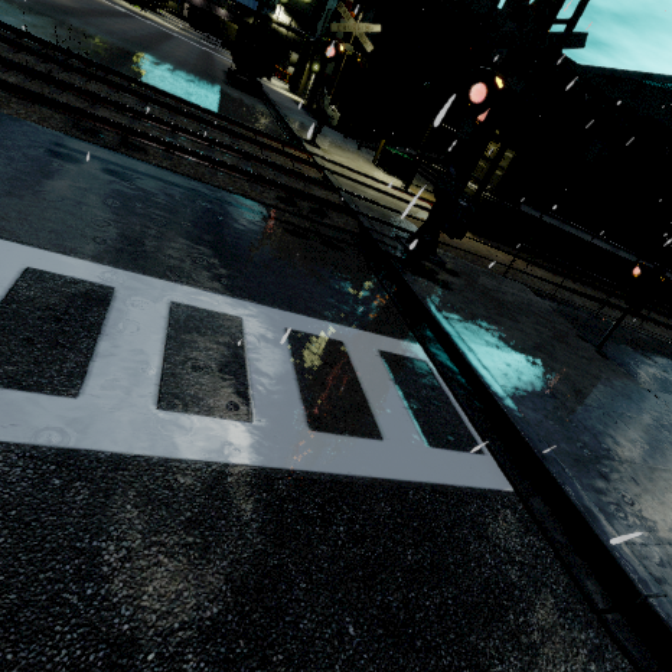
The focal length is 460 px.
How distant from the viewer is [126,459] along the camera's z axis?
11.3 ft

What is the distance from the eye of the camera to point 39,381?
373cm

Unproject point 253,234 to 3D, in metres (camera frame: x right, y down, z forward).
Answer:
(-1.48, -1.85, 8.45)

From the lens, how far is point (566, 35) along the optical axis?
7.73 m

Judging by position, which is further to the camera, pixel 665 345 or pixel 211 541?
pixel 665 345

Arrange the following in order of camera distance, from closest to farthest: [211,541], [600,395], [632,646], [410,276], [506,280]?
[211,541], [632,646], [600,395], [410,276], [506,280]

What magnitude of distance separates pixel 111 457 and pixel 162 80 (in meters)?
20.5

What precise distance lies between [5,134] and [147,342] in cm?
563

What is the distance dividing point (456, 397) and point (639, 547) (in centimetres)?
256

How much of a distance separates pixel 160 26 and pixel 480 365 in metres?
60.2

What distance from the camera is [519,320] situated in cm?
986

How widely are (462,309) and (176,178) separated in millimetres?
6232

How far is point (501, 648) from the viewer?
329 cm

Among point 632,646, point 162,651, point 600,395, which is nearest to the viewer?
point 162,651

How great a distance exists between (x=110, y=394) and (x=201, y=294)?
7.25 feet

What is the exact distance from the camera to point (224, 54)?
59.6 m

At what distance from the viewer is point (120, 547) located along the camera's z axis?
9.49 ft

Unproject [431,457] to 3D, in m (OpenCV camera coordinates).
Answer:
(1.04, 1.30, 4.89)

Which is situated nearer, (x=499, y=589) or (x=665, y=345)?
(x=499, y=589)

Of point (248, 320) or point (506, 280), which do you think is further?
point (506, 280)

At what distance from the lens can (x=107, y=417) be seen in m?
3.69

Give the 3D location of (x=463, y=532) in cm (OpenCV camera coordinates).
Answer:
(117, 178, 413)

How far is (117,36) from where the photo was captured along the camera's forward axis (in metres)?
25.9
